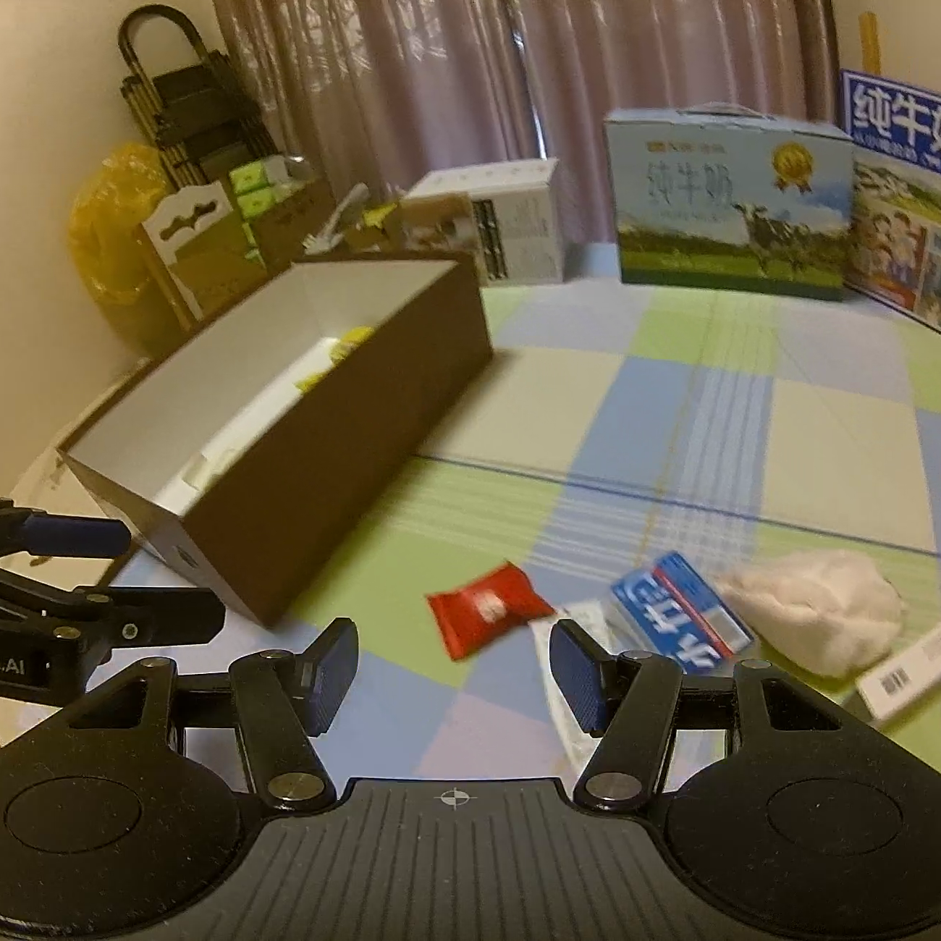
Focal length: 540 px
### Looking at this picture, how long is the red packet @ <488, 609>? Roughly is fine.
Around 0.06 m.

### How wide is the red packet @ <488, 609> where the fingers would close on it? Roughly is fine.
Around 0.04 m.

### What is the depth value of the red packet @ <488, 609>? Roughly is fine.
Around 0.31 m.

